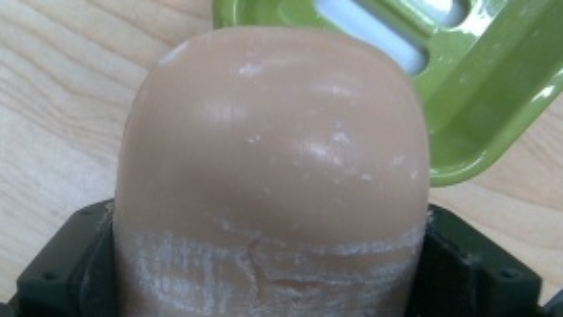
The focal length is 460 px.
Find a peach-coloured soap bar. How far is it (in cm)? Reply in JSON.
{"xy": [272, 207], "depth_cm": 6.7}
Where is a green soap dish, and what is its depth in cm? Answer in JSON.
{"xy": [493, 32], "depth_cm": 14.0}
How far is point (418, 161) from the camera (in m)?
0.071
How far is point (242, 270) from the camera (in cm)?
7.1
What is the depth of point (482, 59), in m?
0.142
